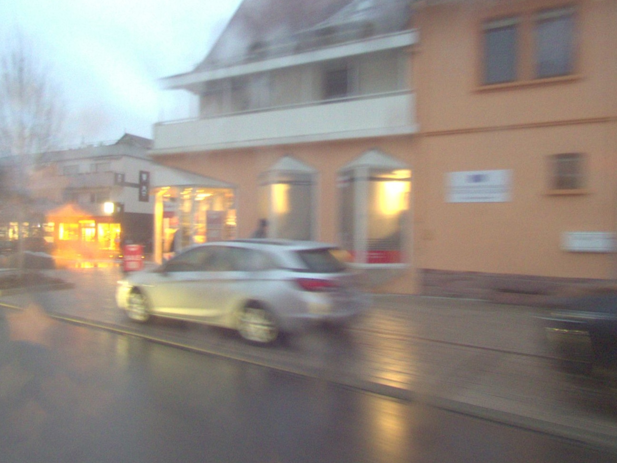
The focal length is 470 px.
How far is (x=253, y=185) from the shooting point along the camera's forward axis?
44.8 feet

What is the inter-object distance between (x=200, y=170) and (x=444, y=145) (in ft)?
23.0

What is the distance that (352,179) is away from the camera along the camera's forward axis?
12.4 m

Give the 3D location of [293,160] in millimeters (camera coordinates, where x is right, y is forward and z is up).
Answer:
(-431, 12932, 1890)

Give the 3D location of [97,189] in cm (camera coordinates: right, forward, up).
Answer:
(-2053, 4399, 401)

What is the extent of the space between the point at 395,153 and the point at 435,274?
2994 millimetres

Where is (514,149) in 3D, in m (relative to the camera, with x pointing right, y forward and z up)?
(4.48, 11.17, 1.76)

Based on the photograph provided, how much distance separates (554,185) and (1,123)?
540 inches

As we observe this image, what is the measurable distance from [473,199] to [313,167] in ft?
13.0

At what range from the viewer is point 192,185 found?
13.4 meters

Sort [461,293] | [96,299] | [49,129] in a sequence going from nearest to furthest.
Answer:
1. [96,299]
2. [461,293]
3. [49,129]

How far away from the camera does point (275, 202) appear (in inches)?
487

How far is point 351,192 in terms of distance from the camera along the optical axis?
12.0 metres

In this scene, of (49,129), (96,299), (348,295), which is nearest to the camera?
(348,295)

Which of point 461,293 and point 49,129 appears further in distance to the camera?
point 49,129

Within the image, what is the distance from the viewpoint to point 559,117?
1081 cm

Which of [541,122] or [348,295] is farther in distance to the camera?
[541,122]

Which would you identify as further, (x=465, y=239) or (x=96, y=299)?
(x=465, y=239)

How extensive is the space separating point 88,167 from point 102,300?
3952 cm

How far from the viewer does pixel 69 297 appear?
10750mm

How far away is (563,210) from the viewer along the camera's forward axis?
10810 millimetres

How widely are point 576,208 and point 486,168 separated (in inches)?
74.6

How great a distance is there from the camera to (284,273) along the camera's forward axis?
643 cm
